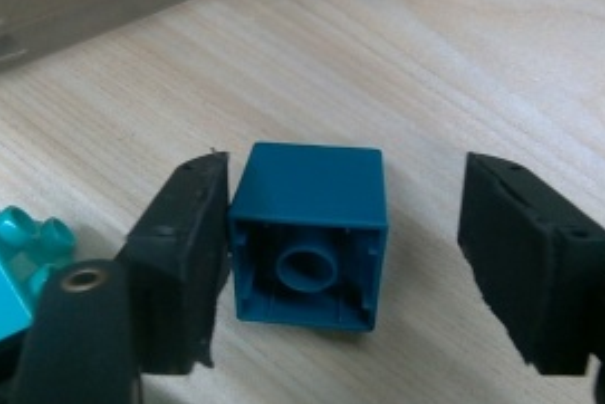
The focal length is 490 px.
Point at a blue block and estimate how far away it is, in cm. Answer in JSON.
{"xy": [306, 217], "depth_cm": 8.4}
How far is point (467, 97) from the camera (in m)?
0.133
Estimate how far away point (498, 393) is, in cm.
11.2
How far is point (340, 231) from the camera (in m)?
0.092
